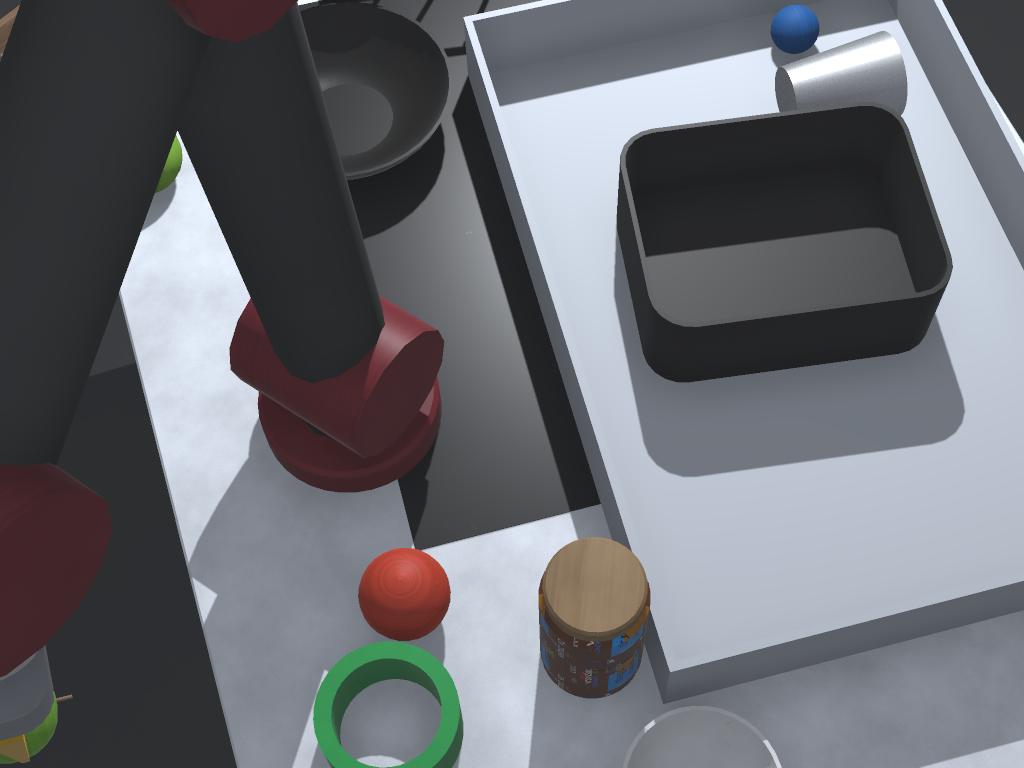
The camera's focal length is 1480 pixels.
i need the depth for the cup at pixel <846, 76>
(in centimetres)
Answer: 123.9 cm.
How far into the scene is the ball at pixel <795, 29>, counting from the camera (centimetres)?
Answer: 130.3 cm.
How far away does the point at <979, 453> sit from the point where this was shot (centimetres)?
Answer: 114.4 cm.
How far off is the cup at pixel <846, 76> from the ball at pixel <795, 29> (centimetres)?
Answer: 8.9 cm.
Say how far the point at <921, 205> is from the point at <219, 751>. (in centimetres)
Answer: 126.5 cm.
Given the point at <219, 751> and the point at <724, 533>, return the one farther from the camera.
Answer: The point at <219, 751>.
